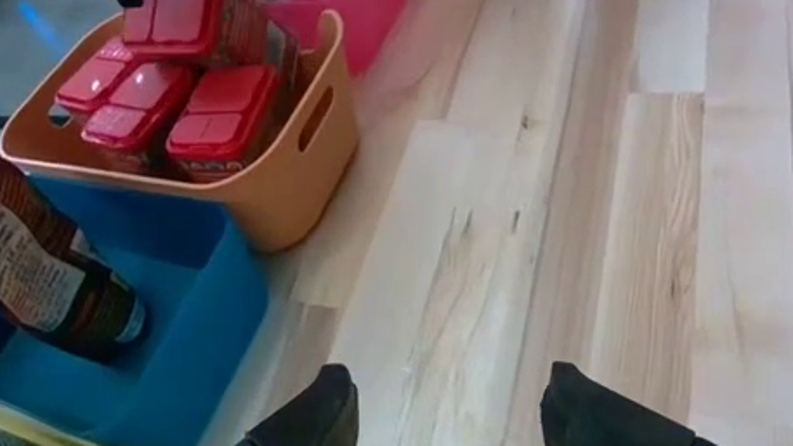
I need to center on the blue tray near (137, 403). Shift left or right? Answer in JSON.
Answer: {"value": "left"}
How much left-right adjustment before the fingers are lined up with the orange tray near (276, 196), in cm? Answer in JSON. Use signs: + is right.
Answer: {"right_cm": -7.6}
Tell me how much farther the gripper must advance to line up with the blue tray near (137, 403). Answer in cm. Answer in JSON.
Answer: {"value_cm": 11.9}
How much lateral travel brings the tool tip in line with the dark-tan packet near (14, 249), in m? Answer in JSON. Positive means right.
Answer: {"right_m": -0.197}
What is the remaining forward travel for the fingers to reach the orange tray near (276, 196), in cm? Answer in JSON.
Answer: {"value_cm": 21.5}
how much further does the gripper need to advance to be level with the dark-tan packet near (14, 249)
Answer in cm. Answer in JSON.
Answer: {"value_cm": 16.7}
